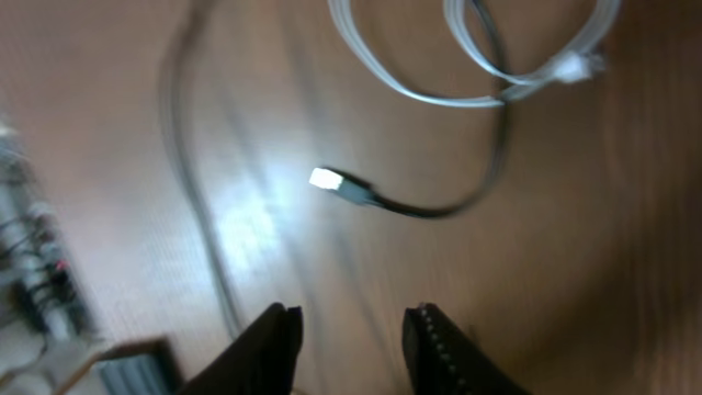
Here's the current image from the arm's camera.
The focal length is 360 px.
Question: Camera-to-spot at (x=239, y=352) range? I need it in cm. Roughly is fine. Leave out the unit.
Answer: 7

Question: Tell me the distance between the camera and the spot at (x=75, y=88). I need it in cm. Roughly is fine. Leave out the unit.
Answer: 28

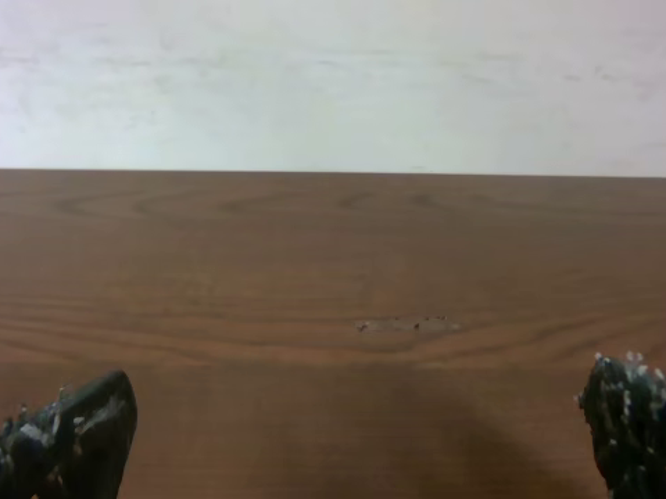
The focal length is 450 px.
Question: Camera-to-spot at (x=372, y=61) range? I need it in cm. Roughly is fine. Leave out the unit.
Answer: 53

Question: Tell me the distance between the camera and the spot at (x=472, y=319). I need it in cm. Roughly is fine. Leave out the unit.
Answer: 36

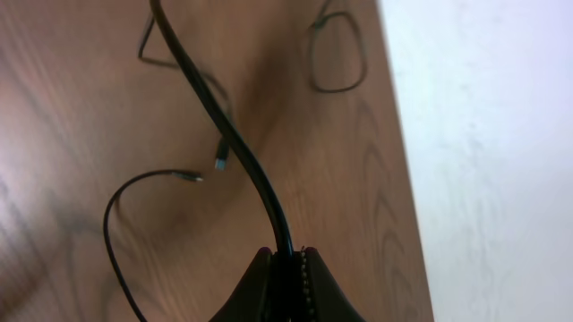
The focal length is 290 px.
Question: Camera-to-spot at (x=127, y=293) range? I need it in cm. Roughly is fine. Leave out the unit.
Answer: 37

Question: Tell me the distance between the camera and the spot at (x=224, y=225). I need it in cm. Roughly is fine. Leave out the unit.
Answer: 43

